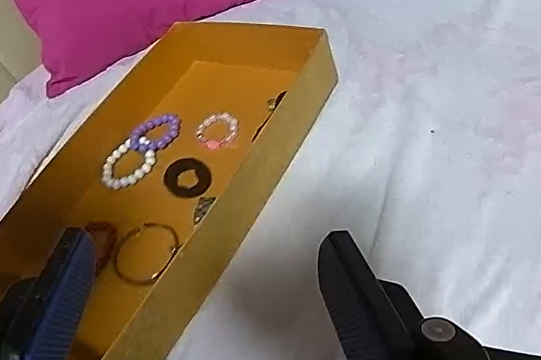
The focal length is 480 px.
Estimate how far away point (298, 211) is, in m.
0.372
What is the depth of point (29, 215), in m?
0.433
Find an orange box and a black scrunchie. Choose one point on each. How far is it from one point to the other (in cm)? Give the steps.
Orange box: pixel (275, 154), depth ≈ 39.0 cm
Black scrunchie: pixel (185, 177), depth ≈ 44.0 cm
Offset across the image ≈ 8.0 cm
Depth offset = 44.0 - 39.0 = 5.0 cm
Straight-line distance = √(offset across the image² + depth offset²) = √(8.0² + 5.0²) = 9.4 cm
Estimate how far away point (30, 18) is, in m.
0.659
